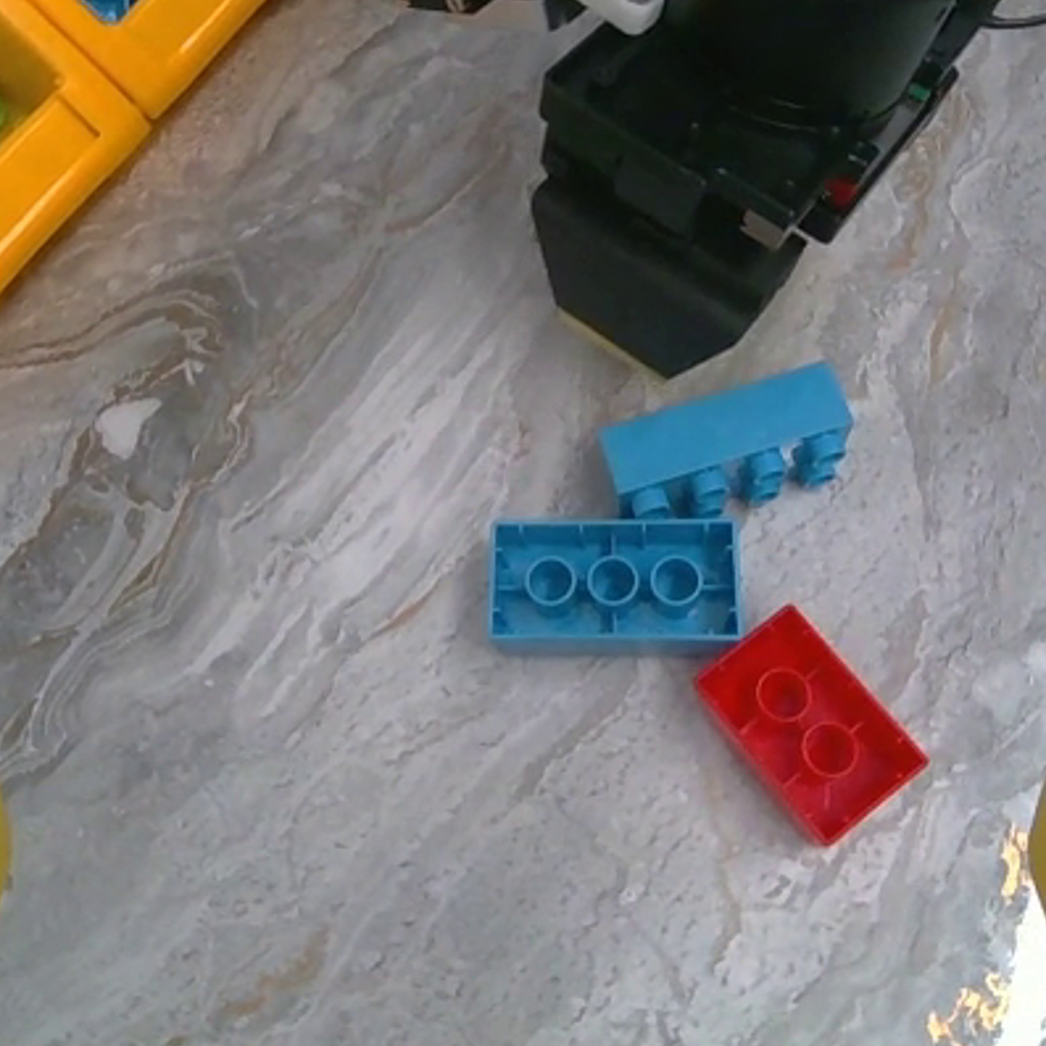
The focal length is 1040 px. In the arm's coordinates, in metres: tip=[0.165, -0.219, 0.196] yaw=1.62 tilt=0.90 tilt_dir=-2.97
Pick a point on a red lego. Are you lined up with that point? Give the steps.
Red lego: at (810, 723)
Going straight down, the gripper lands at: (626, 879)
Offset right in the picture ≈ 0.046 m
Offset up in the picture ≈ 0.034 m
Picture right, in the arm's axes = (cos(yaw), sin(yaw)) = (cos(1.62), sin(1.62)) = (-0.049, 0.999)
Picture up, in the arm's axes = (-sin(yaw), cos(yaw)) = (-0.999, -0.049)
Move = offset right × picture right + offset up × picture up = 0.046 × (-0.049, 0.999) + 0.034 × (-0.999, -0.049) = (-0.036, 0.044) m
New position = tip + move = (0.165, -0.219) + (-0.036, 0.044) = (0.129, -0.175) m
Length of the move = √((-0.036)² + 0.044²) = 0.057 m
Lined up (within 0.02 m)? 0.057 ≥ 0.02, so no
